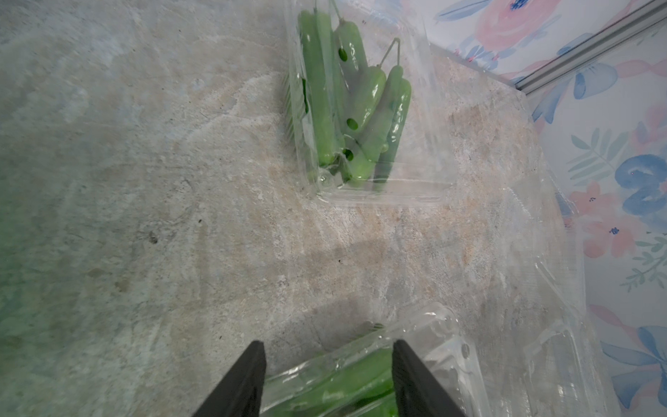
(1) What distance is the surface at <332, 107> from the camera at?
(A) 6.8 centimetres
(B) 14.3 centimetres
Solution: (B) 14.3 centimetres
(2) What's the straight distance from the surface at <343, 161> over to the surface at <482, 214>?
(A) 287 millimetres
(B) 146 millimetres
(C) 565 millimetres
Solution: (A) 287 millimetres
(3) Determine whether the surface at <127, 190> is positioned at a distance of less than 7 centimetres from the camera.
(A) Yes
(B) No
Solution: (B) No
